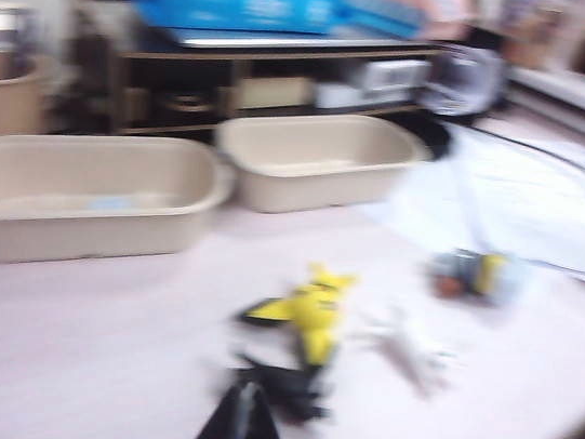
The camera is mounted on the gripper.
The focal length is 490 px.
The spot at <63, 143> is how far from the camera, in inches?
Maybe 14.9 in.
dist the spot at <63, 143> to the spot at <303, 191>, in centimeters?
Around 19.1 cm.
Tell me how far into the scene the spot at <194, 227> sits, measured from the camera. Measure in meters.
Approximately 0.347 m.
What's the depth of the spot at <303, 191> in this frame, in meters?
0.410 m, roughly.
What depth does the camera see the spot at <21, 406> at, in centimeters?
The spot at <21, 406> sits about 24.7 cm away.
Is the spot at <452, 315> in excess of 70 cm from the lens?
no
